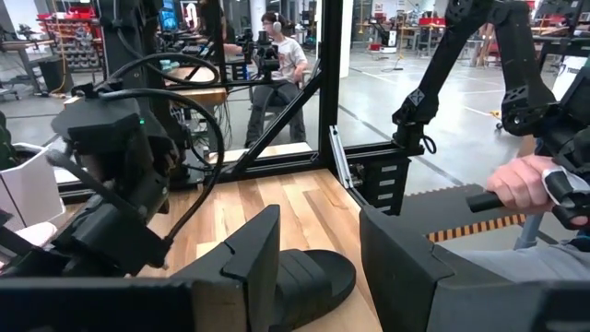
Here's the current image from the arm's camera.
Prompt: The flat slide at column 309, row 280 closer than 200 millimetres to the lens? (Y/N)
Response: N.

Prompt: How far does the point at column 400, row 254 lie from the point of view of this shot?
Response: 72 millimetres.

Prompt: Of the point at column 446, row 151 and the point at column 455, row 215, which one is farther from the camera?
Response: The point at column 446, row 151.

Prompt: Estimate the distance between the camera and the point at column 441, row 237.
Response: 1914 millimetres.

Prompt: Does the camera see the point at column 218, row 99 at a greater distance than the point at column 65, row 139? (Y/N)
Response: Y.

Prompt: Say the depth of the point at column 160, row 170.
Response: 294 millimetres.

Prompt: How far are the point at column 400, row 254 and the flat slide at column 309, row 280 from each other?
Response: 316 millimetres.

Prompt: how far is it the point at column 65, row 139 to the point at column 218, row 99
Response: 1474 millimetres.

